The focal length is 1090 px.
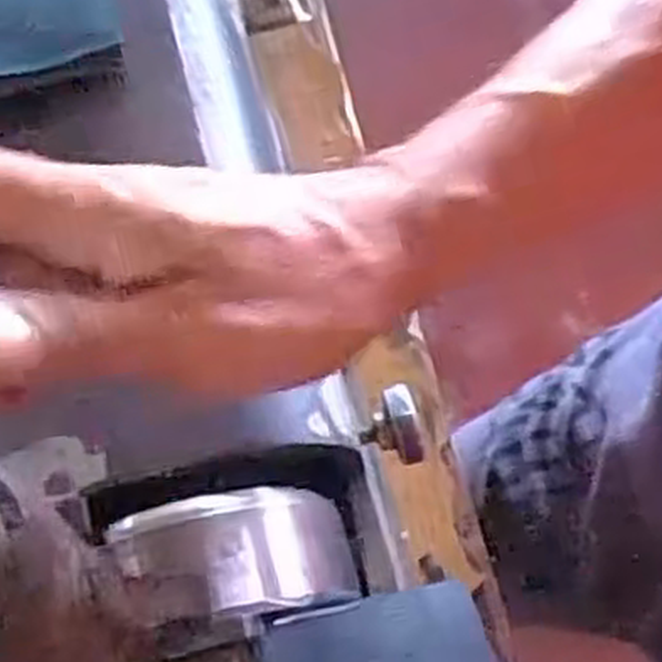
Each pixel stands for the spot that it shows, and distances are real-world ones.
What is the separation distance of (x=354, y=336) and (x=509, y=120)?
0.07 m

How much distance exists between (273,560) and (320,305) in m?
0.14

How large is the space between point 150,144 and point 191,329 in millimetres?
201

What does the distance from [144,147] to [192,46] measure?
0.174 ft

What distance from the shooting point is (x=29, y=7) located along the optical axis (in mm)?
439

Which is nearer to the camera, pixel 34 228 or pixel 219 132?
pixel 34 228

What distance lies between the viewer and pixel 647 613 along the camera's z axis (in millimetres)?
506

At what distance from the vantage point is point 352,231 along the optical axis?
27.4 cm

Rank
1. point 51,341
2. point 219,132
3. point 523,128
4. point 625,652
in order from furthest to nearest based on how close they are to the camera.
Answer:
1. point 625,652
2. point 219,132
3. point 523,128
4. point 51,341

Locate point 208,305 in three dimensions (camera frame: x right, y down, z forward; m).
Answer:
(-0.028, -0.006, 0.251)

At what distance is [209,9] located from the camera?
1.563ft

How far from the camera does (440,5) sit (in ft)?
5.44

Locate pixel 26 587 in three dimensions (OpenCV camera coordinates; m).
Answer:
(-0.099, 0.083, 0.353)

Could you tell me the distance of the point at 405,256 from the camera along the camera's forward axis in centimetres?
28.0

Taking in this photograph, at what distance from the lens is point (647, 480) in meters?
0.52

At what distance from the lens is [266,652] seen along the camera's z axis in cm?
35.9

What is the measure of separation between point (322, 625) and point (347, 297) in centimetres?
14.7

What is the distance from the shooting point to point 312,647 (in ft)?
1.20

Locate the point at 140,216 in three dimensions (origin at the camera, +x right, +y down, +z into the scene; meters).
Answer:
(-0.044, -0.026, 0.250)

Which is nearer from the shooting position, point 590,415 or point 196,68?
point 196,68

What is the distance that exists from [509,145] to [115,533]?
18.6 centimetres

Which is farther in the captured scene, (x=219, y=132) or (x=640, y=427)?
(x=640, y=427)

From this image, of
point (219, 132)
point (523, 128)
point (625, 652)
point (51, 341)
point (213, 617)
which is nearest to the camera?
point (51, 341)
